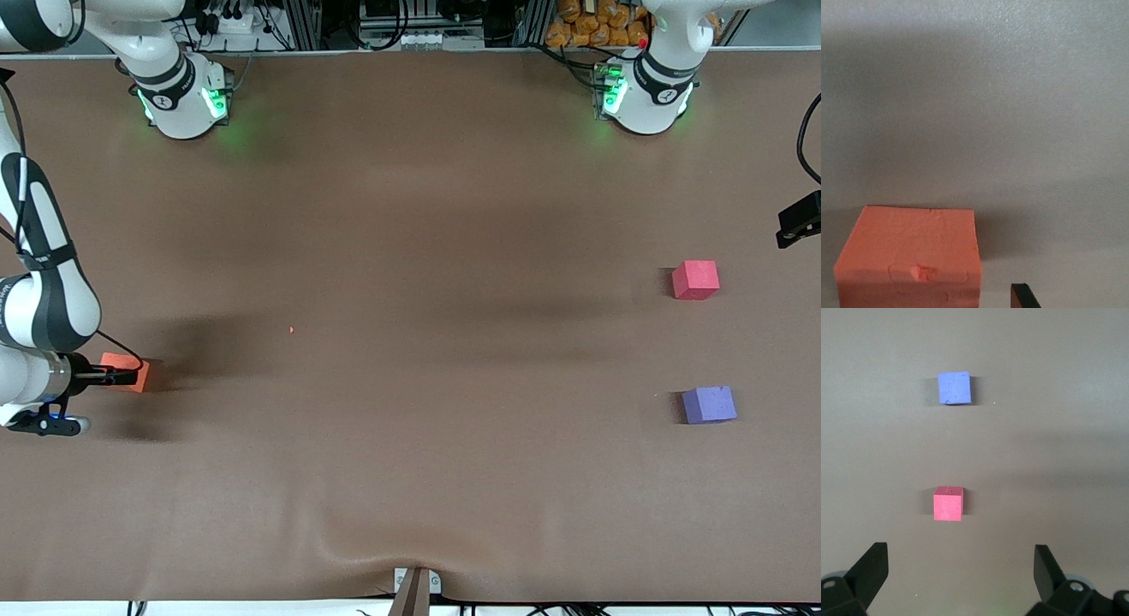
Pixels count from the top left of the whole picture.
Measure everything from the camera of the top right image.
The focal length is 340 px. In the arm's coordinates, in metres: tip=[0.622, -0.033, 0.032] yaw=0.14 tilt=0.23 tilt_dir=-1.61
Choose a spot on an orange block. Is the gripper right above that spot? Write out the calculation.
Orange block: at (906, 290)
Going straight down, the gripper lands at: (913, 291)
Offset right in the image ≈ 0.001 m
Offset up in the image ≈ 0.020 m
Image right, in the arm's axes = (cos(yaw), sin(yaw)) = (cos(0.14), sin(0.14)) = (0.990, 0.140)
Image up, in the arm's axes = (-sin(yaw), cos(yaw)) = (-0.140, 0.990)
Move = offset right * image right + offset up * image up = 0.001 * (0.990, 0.140) + 0.020 * (-0.140, 0.990) = (-0.002, 0.020) m
New position = tip + move = (0.622, -0.033) + (-0.002, 0.020) = (0.620, -0.013) m
Length of the move = sqrt((-0.002)^2 + 0.020^2) = 0.02010 m
Lined up (within 0.02 m)? 0.02010 >= 0.02, so no
